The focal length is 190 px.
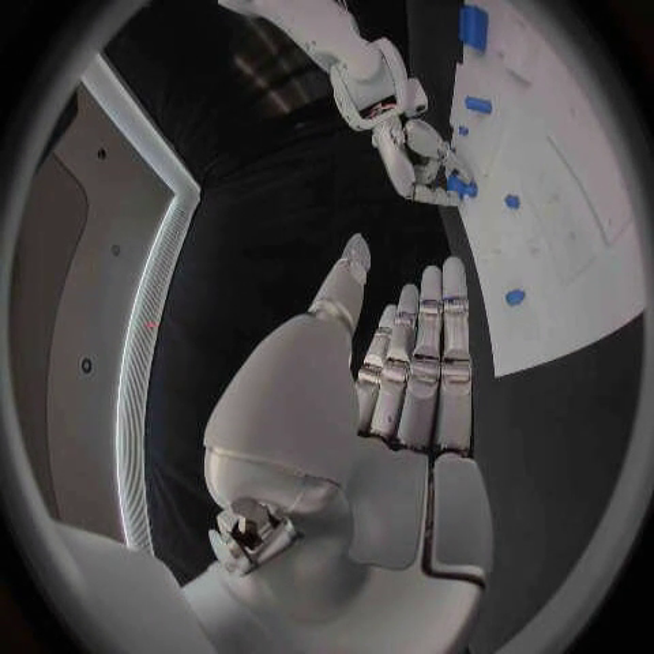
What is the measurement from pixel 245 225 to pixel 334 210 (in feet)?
1.488

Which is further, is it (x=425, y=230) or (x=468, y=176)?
(x=425, y=230)

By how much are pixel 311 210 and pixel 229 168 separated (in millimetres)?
829

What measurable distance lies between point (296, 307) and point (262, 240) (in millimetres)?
340

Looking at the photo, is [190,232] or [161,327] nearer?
[161,327]

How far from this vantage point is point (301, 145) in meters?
0.929

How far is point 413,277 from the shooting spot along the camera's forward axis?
589mm

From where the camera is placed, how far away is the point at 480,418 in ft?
0.758

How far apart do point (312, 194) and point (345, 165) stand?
0.706ft

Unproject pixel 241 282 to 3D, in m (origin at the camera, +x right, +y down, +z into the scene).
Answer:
(-0.376, -0.152, 0.739)

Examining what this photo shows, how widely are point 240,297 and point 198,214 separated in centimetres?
79.2

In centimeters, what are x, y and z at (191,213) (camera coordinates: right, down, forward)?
(-96.8, -63.8, 100.1)

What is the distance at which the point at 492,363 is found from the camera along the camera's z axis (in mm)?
212

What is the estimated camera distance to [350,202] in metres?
0.732

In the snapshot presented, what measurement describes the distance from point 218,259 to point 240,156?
27.36 inches

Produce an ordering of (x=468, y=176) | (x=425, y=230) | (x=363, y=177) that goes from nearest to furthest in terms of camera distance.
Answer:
(x=468, y=176) → (x=425, y=230) → (x=363, y=177)

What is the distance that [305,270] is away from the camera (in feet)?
2.267

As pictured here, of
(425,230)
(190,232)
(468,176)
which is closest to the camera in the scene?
(468,176)

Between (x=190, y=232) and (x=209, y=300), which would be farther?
(x=190, y=232)

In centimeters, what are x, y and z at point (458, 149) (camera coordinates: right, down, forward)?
(21.6, -24.1, 21.6)

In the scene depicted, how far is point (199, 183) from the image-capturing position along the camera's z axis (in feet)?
3.509

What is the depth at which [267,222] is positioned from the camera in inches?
31.73

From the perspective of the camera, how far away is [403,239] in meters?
0.632
